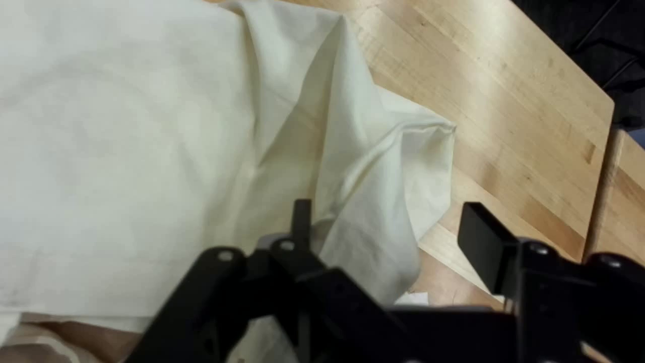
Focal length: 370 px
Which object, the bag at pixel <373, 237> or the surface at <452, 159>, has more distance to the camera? The surface at <452, 159>
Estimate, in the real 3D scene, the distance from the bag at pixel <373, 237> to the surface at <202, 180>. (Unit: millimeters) 103 mm
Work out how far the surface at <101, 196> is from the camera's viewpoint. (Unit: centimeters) 18.9 cm
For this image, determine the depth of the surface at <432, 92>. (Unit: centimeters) 31.8 cm
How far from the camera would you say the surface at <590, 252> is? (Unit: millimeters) 366 mm
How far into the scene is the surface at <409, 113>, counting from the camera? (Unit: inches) 10.7 in
